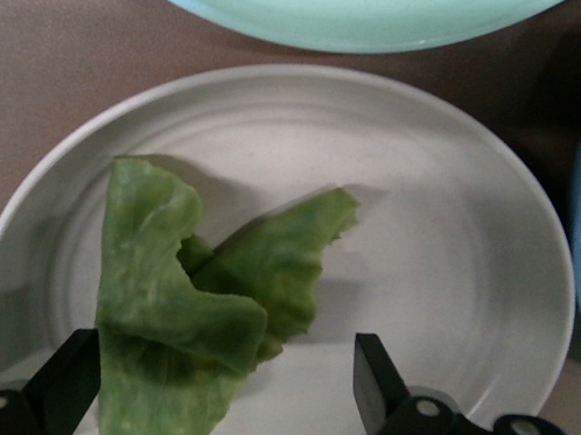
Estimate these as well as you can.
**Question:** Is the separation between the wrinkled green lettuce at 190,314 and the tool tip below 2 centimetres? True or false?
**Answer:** False.

